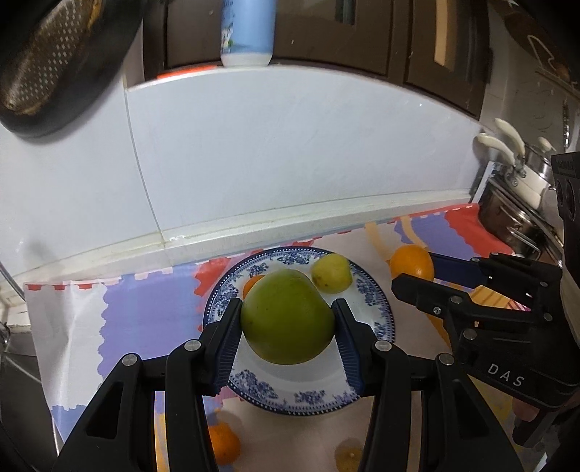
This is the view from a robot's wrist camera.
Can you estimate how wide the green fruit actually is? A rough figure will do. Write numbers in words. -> Four centimetres.
